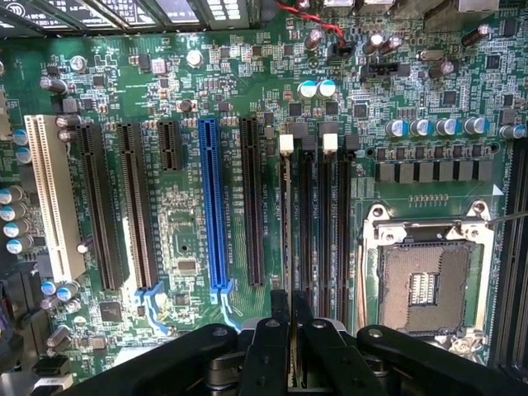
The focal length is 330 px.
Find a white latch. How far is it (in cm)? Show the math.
Position in the image: (286, 144)
Edges: (286, 134), (286, 156)
Apparent size = 156 - 134 = 22 px
True size: about 1.1 cm
Depth = focal length * true size / apparent size = 330 * 1.1 / 22 = 16.5 cm
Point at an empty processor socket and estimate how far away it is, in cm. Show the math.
Position in the image: (425, 285)
Edges: (380, 288), (464, 288)
Apparent size = 464 - 380 = 84 px
True size: about 4.9 cm
Depth = focal length * true size / apparent size = 330 * 4.9 / 84 = 19.3 cm
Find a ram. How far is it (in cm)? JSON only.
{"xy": [286, 223], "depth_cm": 17.6}
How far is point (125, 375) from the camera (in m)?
0.077
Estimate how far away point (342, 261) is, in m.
0.182
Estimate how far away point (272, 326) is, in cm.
10.8
